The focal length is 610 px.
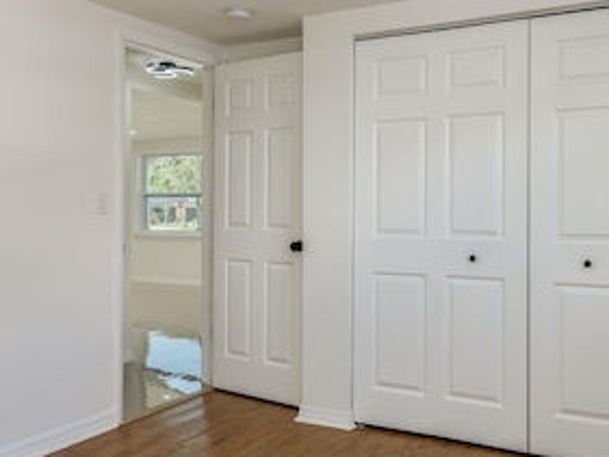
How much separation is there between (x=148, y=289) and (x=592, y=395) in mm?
7512

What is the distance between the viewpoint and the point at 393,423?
11.2 ft

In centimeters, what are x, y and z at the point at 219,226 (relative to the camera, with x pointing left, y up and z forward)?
(56, 2, 418)

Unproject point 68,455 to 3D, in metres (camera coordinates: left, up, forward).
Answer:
(1.17, -1.14, 3.20)

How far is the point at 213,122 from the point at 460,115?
5.93 ft

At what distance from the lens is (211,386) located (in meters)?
4.31

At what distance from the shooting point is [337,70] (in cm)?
347

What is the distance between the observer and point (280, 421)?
3634 millimetres

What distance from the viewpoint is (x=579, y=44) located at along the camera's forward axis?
111 inches

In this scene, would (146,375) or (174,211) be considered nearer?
(146,375)

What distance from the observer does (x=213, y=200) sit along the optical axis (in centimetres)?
423

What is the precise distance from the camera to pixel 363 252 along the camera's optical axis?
3484 mm

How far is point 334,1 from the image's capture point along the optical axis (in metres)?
3.28

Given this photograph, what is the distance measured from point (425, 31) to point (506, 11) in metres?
0.46

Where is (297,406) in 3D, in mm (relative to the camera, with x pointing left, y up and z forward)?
(25, -1097, 3831)

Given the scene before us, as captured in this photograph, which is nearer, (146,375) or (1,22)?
(1,22)

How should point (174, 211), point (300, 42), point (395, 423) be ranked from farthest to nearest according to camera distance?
point (174, 211), point (300, 42), point (395, 423)

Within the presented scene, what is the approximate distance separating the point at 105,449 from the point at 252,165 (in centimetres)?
186

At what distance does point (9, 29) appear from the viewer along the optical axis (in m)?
3.01

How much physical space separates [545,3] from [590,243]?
1196 mm

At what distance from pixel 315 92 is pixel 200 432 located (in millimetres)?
2043

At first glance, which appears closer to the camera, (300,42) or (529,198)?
(529,198)

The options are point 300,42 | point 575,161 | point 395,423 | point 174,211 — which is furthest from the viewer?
point 174,211
